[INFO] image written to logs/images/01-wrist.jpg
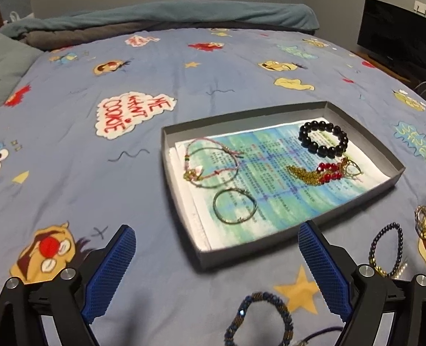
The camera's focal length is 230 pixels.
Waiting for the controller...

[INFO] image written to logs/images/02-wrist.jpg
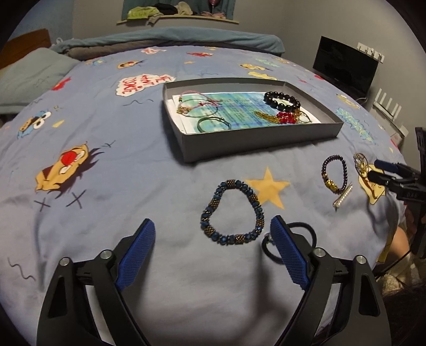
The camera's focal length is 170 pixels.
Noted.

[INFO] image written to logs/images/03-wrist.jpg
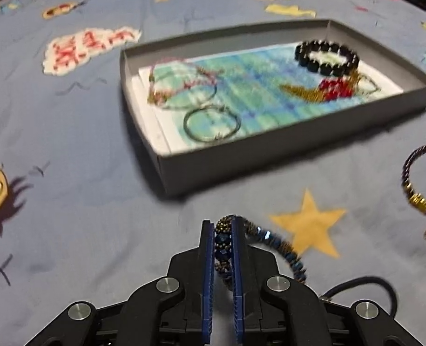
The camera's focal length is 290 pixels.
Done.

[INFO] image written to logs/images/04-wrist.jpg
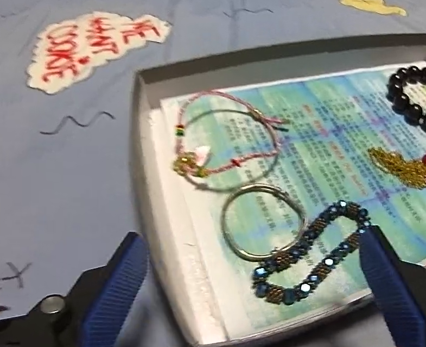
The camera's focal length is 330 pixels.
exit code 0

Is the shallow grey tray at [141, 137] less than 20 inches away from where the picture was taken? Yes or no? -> Yes.
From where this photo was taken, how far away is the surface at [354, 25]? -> 13 inches.
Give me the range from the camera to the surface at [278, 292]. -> 6 inches.
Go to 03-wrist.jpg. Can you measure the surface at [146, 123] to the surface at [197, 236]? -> 5 inches.
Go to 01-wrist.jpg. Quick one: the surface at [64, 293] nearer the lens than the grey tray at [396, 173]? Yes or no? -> Yes.
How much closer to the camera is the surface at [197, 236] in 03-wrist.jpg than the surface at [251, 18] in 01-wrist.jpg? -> 32 inches.
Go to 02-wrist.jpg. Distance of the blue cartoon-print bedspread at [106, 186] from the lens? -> 5 inches.
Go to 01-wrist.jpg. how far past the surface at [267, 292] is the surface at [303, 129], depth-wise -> 6 inches.
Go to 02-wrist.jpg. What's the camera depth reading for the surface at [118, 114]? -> 9 inches.
